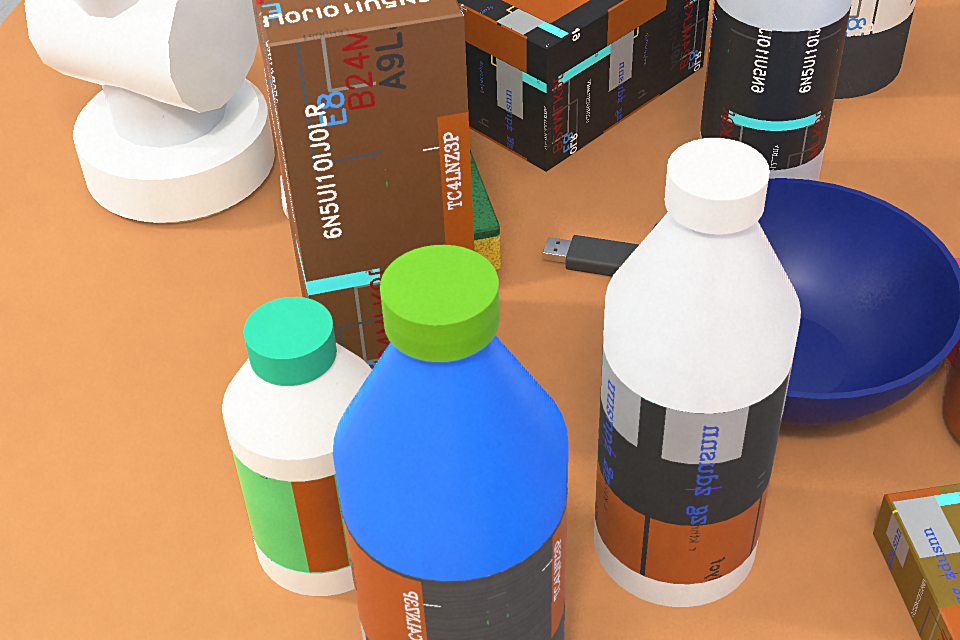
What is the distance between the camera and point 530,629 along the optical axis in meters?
0.400

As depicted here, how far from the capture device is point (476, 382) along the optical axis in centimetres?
34.5

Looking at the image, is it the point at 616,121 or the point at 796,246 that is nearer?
the point at 796,246

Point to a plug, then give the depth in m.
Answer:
[589,254], 0.633 m

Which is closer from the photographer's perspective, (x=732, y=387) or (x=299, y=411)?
(x=732, y=387)

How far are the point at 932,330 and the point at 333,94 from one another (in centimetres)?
27.6

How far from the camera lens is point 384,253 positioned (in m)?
0.506

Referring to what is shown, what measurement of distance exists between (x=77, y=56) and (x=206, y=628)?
0.284 meters

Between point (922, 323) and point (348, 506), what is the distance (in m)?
0.305

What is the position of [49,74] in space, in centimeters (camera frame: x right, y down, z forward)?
(-25.0, -14.3, 77.3)

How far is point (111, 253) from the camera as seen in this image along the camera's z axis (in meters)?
0.657

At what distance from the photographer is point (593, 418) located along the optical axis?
570 millimetres

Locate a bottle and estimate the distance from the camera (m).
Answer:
[293,442], 0.452 m

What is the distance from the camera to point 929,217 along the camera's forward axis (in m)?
0.658

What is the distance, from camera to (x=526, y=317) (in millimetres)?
616

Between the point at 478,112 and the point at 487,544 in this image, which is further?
the point at 478,112

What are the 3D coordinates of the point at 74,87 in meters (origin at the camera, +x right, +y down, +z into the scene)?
(-0.232, -0.133, 0.762)

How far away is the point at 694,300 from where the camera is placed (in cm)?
40.6

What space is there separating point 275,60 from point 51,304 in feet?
0.820
